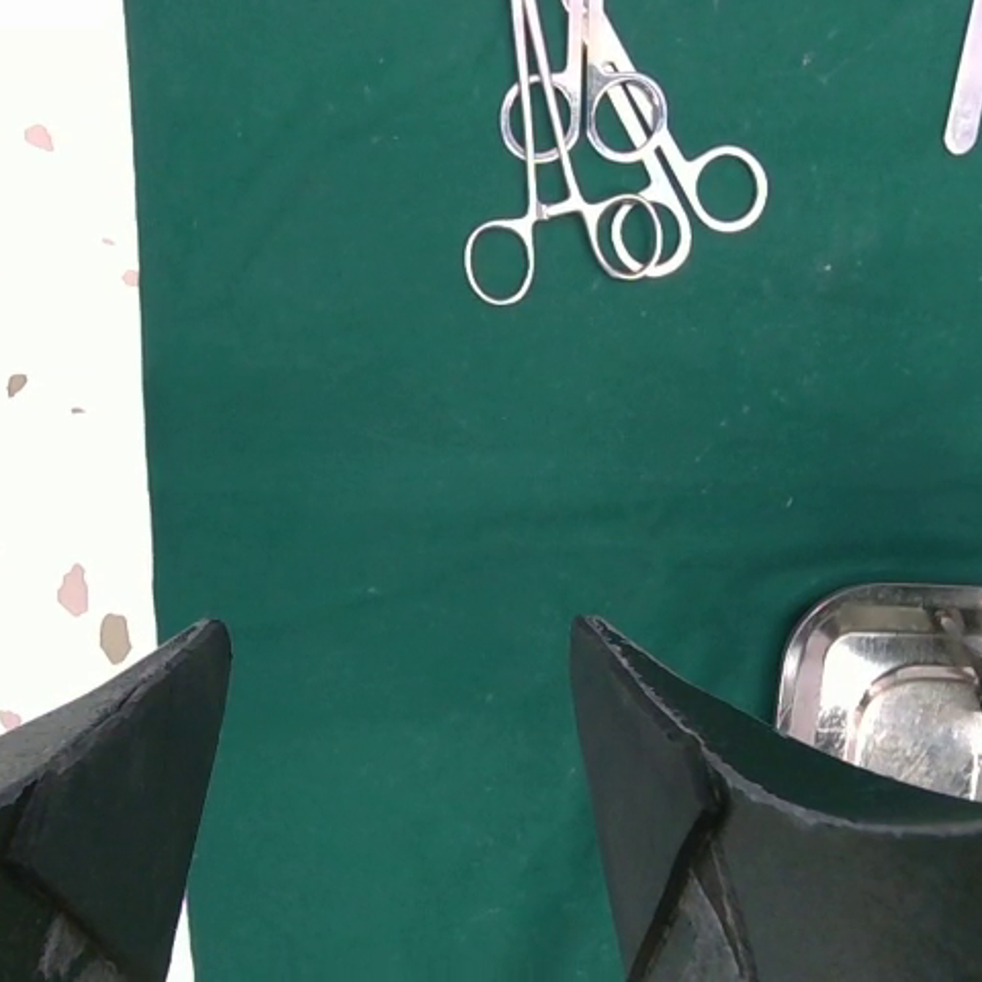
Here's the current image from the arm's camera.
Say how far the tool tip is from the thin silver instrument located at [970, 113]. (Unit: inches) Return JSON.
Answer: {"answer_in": 10.8}
